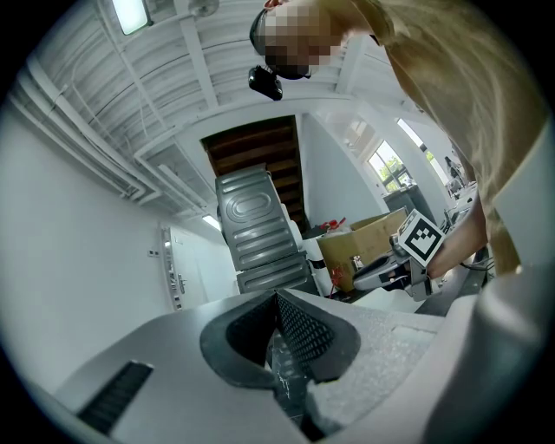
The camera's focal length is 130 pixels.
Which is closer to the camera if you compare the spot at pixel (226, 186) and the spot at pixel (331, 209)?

The spot at pixel (226, 186).

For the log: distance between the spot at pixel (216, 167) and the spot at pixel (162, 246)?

5.2 ft.

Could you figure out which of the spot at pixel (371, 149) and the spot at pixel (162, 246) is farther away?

The spot at pixel (371, 149).

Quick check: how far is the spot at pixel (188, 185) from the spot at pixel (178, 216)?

3.0 ft.

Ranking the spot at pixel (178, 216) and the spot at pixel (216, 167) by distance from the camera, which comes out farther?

The spot at pixel (178, 216).

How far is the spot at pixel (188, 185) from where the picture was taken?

5.9 ft.

